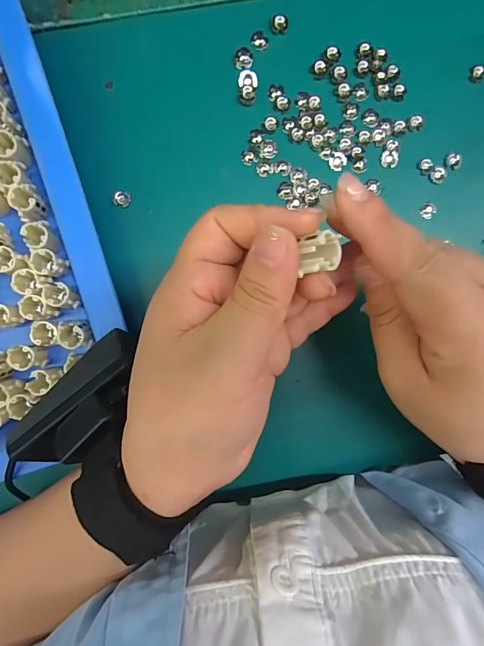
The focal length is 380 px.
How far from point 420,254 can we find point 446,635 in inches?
5.16

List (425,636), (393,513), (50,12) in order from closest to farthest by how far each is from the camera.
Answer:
(425,636), (393,513), (50,12)

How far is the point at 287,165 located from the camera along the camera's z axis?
24.1 cm

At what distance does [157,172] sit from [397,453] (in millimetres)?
244

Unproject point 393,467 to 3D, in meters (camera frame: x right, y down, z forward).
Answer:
(0.104, 0.100, 0.252)

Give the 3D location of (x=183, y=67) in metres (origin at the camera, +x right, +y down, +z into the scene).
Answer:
(-0.035, -0.154, 0.239)

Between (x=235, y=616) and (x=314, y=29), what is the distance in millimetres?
311

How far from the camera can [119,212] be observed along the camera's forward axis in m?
0.24

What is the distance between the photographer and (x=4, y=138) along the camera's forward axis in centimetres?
21.3

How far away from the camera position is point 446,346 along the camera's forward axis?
0.454 ft

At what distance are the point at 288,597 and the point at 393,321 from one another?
0.380 feet

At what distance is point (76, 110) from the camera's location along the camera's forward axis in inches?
9.32

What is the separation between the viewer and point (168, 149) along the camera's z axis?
244 mm

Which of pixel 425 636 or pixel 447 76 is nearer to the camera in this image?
pixel 425 636

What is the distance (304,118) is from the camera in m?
0.24

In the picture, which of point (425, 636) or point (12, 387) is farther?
point (12, 387)

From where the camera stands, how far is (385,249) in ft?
0.45

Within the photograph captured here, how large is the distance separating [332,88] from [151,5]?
11.8 centimetres

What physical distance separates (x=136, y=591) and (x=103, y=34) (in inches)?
11.59

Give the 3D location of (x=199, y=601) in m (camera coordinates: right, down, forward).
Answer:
(-0.016, 0.105, 0.135)

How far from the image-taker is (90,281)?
0.654 feet

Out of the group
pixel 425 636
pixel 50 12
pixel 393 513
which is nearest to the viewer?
pixel 425 636
